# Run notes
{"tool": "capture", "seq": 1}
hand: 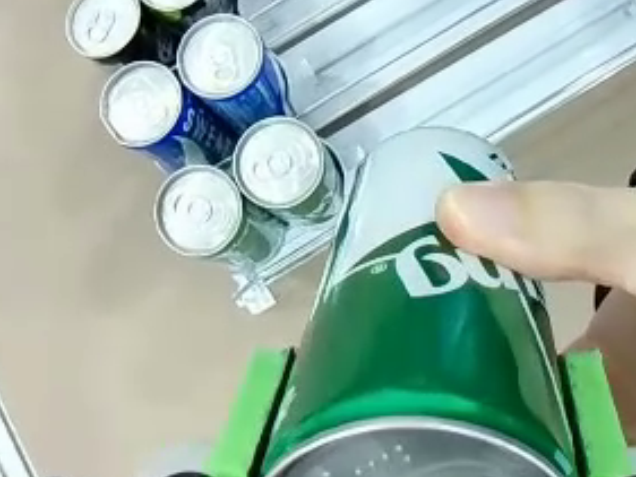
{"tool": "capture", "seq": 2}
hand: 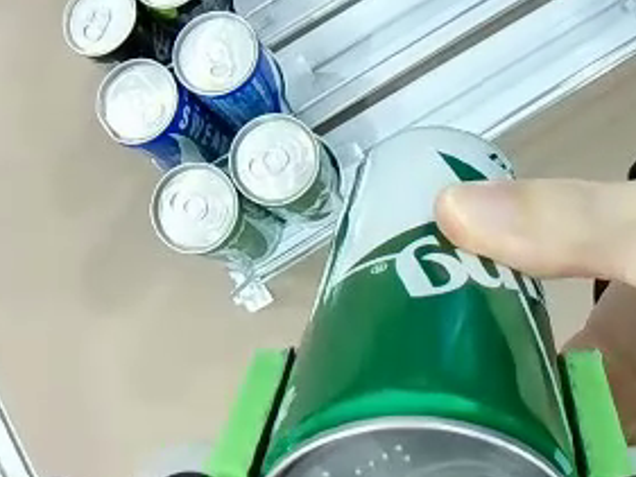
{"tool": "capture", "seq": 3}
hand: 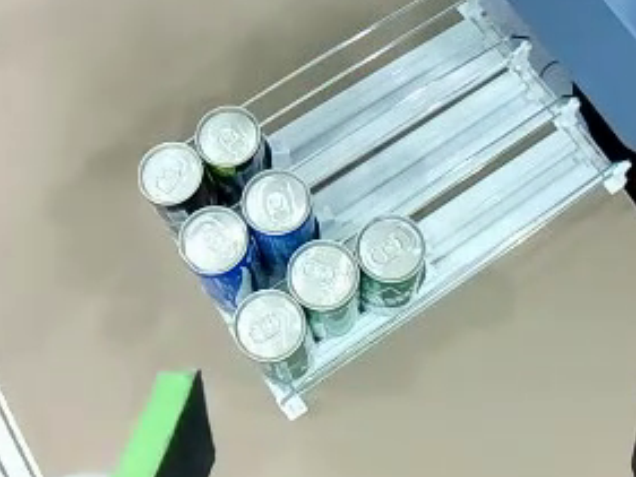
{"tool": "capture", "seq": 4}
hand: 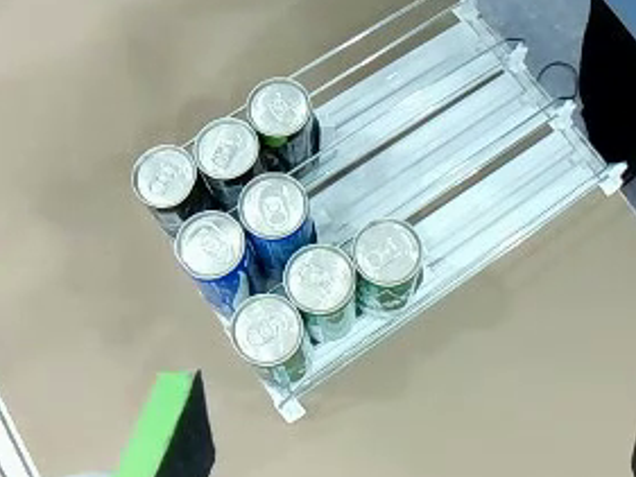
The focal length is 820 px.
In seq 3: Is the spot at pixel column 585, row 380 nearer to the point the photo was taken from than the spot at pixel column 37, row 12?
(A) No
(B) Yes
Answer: B
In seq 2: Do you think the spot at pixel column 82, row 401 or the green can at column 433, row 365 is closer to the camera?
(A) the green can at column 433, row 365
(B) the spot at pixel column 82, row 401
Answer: A
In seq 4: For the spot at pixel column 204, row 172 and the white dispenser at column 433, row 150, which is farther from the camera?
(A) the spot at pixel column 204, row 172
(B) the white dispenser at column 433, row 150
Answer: B
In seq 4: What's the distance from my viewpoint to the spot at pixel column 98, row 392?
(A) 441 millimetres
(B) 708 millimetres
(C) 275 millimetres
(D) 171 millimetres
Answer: B
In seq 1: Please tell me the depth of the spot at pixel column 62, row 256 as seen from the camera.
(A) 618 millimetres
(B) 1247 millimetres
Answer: A
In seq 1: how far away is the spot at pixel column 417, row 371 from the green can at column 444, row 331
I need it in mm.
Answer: 14 millimetres
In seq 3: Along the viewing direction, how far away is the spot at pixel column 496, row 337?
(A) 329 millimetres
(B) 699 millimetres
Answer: B
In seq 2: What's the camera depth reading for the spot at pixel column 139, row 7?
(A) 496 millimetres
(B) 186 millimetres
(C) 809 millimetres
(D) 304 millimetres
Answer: A
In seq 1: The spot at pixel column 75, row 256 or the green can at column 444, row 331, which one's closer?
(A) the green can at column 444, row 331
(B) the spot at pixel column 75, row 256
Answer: A
